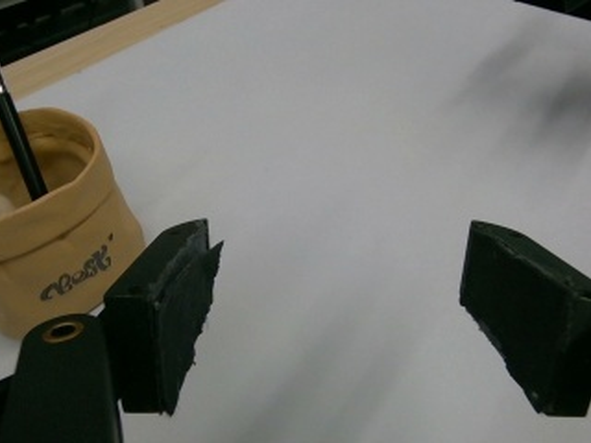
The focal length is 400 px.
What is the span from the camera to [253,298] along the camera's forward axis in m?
0.214

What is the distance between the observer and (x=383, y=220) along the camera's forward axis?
24.9 cm

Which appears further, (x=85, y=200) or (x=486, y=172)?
(x=486, y=172)

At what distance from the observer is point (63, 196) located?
15.6 centimetres

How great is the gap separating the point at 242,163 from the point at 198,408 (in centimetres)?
16.0

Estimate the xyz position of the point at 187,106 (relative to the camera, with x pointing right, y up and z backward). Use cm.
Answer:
(-8.6, 9.3, -32.1)

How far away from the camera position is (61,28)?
1.788 meters

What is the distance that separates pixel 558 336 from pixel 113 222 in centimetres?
17.7

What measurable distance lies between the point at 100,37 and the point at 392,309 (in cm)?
41.4

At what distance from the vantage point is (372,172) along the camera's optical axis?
276mm

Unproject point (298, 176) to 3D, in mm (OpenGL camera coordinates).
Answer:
(2, 31, -272)

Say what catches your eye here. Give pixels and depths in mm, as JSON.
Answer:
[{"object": "pot", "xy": [30, 250], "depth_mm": 158}, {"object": "brush shaft", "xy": [2, 102], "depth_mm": 172}]

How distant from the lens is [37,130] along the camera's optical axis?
0.625 ft

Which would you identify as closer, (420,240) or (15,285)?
(15,285)

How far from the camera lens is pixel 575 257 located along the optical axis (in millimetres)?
233

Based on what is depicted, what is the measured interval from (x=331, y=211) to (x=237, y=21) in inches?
10.73

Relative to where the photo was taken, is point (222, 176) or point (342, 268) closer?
point (342, 268)

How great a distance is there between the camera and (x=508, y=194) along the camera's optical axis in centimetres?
26.4
